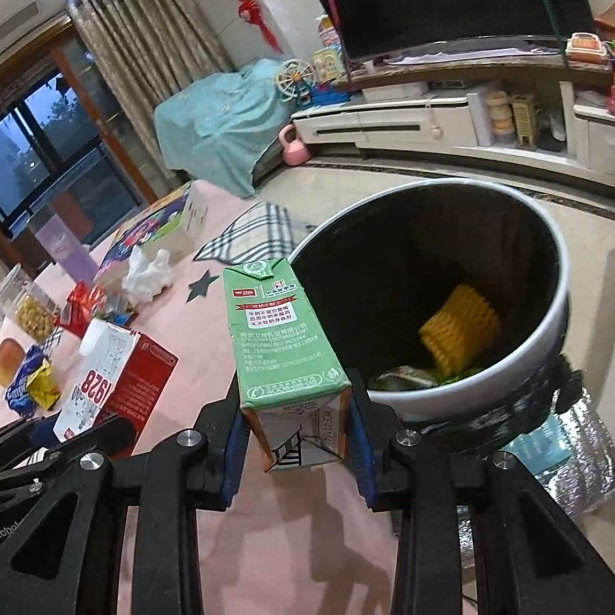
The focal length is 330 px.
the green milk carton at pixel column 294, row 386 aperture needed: 3.0 centimeters
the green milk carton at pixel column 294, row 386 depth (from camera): 9.1 centimeters
